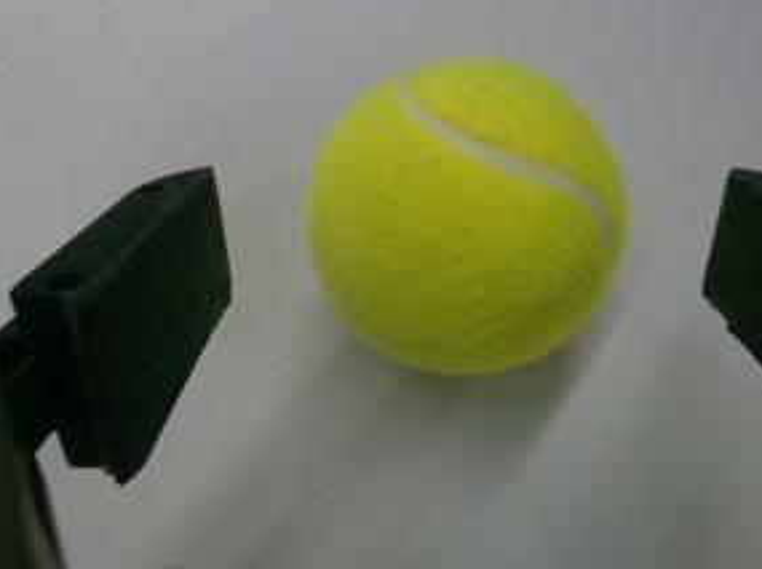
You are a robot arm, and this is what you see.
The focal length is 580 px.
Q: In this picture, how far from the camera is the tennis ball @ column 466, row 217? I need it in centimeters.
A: approx. 9.4 centimeters
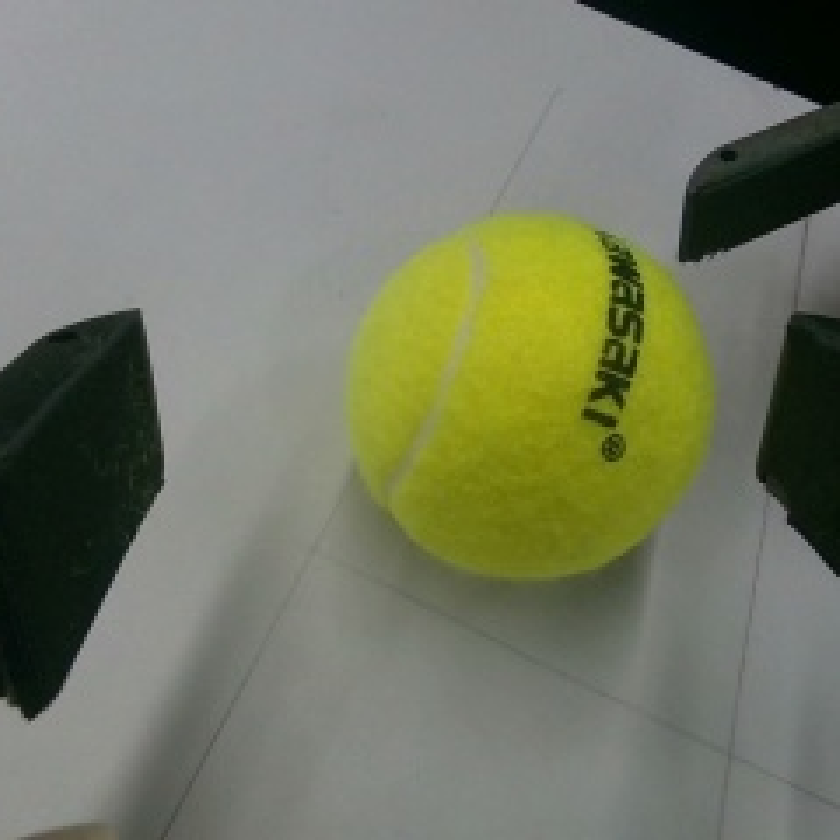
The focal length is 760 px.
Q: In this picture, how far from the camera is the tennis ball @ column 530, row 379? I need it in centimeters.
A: approx. 11.2 centimeters
